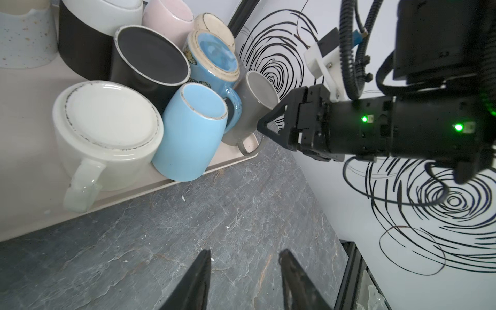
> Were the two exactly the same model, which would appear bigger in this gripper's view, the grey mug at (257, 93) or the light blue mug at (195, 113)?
The light blue mug
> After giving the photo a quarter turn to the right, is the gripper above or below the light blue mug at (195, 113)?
Below
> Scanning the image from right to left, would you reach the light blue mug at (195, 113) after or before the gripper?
After
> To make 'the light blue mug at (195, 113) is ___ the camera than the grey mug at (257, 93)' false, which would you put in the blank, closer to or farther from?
Farther from
